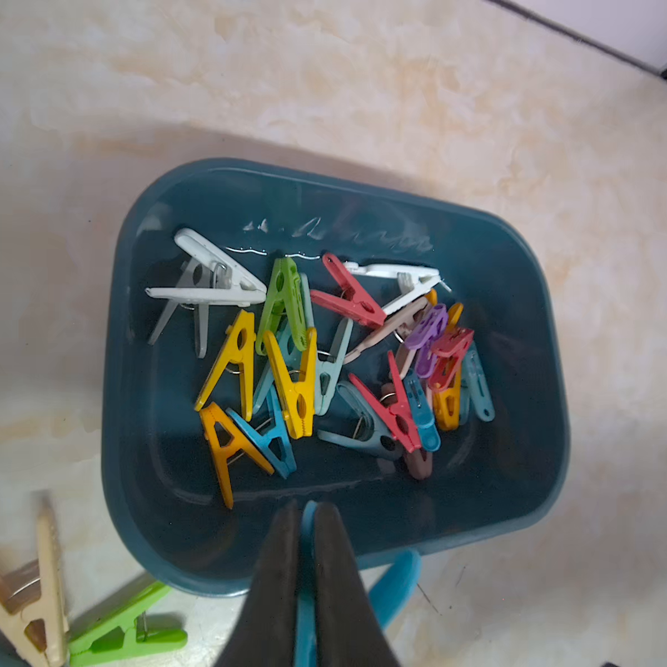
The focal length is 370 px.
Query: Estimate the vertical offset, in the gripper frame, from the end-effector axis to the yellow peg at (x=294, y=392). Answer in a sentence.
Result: The gripper should go 1.2 inches down.
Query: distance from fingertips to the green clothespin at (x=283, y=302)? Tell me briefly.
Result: Something like 5.3 inches.
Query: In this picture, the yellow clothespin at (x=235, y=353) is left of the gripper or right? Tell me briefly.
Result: Should be left.
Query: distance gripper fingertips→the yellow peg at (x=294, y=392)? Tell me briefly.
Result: Approximately 4.1 inches.
